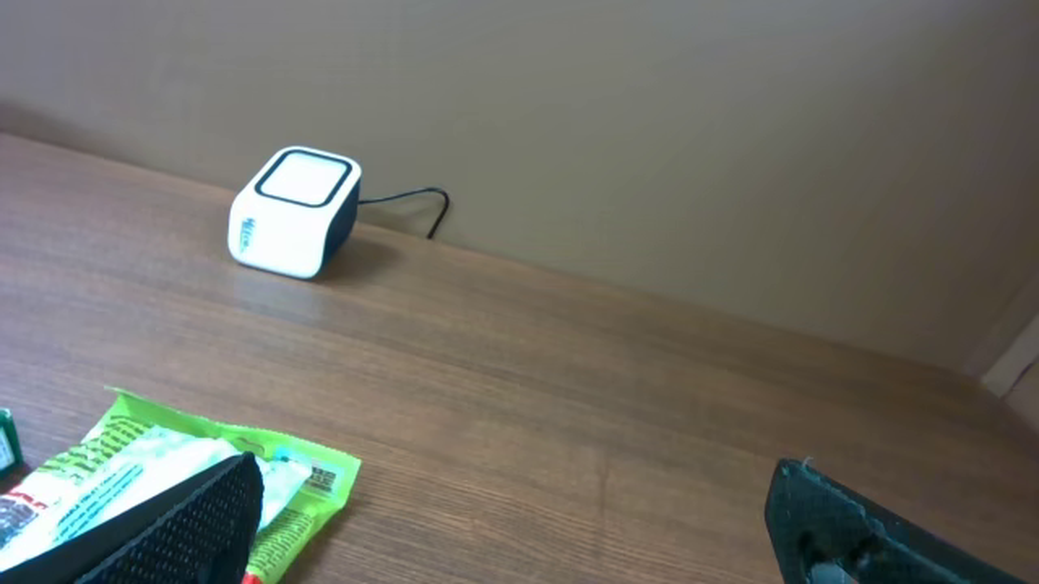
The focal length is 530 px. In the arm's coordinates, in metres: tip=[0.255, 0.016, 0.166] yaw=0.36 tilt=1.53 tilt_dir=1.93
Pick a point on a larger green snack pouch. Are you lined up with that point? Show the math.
Larger green snack pouch: at (99, 477)
Going straight down, the gripper lands: below the image
Gap right in the image ≈ -0.157 m
Gap up in the image ≈ 0.099 m
Image right, in the arm's axes = (cos(yaw), sin(yaw)) = (cos(0.36), sin(0.36)) = (0.936, 0.352)
Image up, in the arm's axes = (-sin(yaw), cos(yaw)) = (-0.352, 0.936)
Move = gap right * image right + gap up * image up = -0.157 * (0.936, 0.352) + 0.099 * (-0.352, 0.936) = (-0.182, 0.037) m
Goal = tip + move = (0.255, 0.016) + (-0.182, 0.037) = (0.073, 0.053) m
Length of the move = sqrt((-0.182)^2 + 0.037^2) = 0.186 m
Lined up (within 0.02 m)? 0.186 >= 0.02, so no
